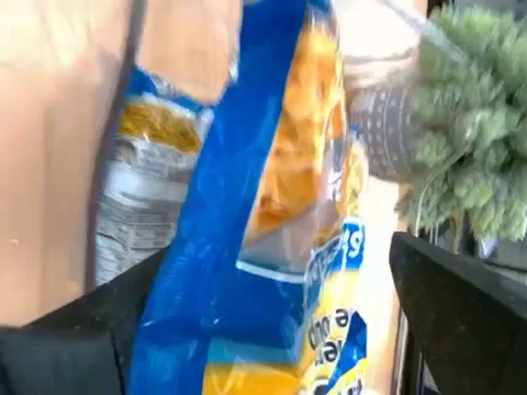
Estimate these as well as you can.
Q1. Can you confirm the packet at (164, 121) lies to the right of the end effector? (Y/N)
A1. N

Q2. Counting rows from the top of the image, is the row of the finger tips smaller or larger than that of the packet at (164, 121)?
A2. larger

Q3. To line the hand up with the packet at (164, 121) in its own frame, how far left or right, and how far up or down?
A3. 51 mm to the left, then 32 mm up

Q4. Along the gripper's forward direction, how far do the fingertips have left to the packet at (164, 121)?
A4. 67 mm

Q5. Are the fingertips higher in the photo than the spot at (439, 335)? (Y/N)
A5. Y

